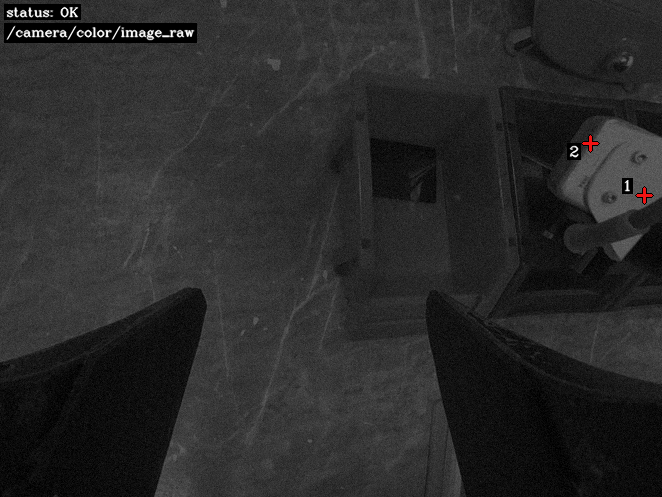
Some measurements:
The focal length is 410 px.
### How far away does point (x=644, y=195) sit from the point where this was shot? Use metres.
Approx. 0.178 m.

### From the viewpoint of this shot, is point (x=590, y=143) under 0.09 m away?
No.

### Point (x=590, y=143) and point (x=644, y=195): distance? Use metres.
Approx. 0.033 m.

